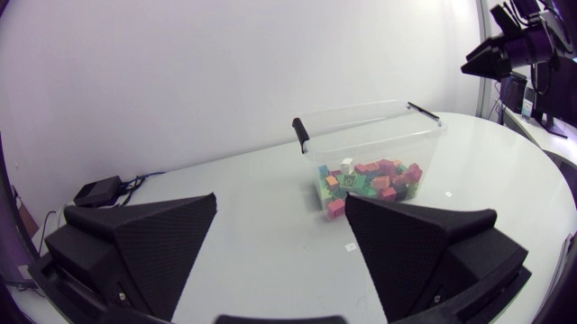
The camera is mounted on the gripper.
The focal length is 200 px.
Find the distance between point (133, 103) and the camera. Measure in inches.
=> 21.9 inches.
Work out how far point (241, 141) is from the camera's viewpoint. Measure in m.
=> 0.702 metres.
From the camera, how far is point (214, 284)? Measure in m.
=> 0.284 metres.
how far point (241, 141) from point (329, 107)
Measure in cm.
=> 33.9 centimetres.
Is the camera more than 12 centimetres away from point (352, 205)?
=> No.
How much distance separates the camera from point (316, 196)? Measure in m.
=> 0.456 metres.
